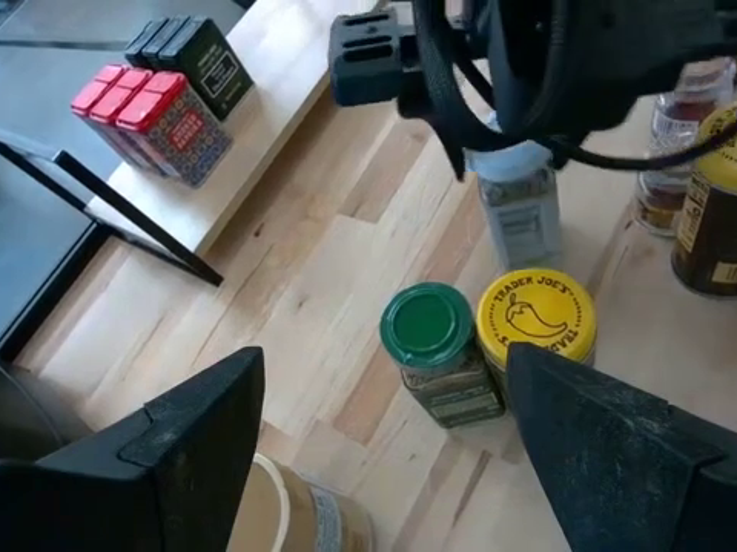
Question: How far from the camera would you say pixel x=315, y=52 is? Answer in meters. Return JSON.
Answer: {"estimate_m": 0.508}

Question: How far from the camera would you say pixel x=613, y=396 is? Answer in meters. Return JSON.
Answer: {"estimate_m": 0.079}

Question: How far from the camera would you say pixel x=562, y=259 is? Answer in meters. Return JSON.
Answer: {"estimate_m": 0.347}

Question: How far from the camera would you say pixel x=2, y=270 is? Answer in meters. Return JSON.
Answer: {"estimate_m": 2.196}

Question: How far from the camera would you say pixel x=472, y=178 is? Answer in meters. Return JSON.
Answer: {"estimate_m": 0.412}

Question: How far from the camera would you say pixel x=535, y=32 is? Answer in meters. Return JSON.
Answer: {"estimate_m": 0.182}

